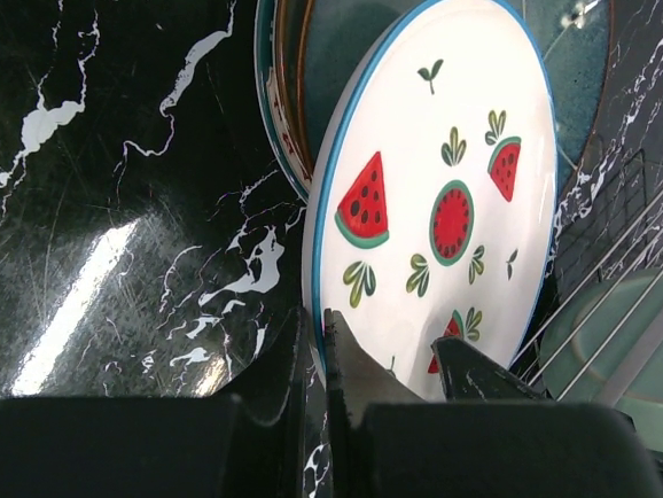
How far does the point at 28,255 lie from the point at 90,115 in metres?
0.066

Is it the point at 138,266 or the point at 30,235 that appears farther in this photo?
the point at 138,266

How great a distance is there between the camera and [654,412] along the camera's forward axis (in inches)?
12.67

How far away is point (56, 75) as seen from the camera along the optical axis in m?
0.176

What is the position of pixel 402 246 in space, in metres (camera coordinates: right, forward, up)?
(0.030, 0.193, 0.001)

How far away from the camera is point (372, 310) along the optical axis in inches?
7.21

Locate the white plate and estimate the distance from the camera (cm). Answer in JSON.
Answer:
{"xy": [439, 148], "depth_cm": 19.7}

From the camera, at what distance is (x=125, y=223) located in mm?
208

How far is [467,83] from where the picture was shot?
0.193 meters

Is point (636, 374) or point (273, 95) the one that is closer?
point (273, 95)

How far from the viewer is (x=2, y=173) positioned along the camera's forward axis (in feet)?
0.576

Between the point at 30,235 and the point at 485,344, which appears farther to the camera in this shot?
the point at 485,344

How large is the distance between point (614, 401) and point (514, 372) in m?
0.096

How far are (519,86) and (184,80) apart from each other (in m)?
0.158

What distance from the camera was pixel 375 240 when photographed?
0.581ft

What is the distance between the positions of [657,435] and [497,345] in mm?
168

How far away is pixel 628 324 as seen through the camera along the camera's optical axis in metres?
0.377

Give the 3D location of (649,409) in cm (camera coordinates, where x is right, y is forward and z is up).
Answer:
(23.2, 32.4, -11.7)
